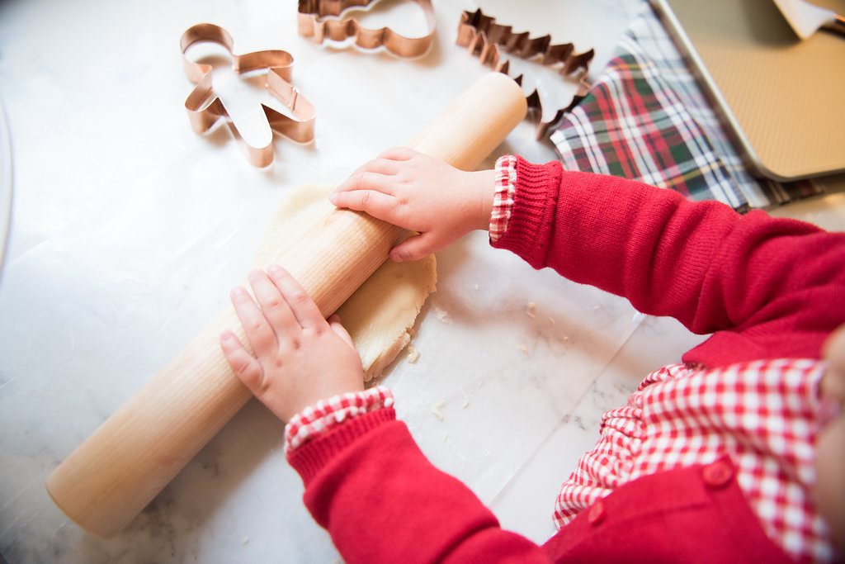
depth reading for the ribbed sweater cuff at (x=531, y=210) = 19 inches.
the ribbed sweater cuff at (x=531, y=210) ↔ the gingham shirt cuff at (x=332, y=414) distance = 8 inches.
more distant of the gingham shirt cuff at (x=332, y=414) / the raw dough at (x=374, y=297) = The raw dough.
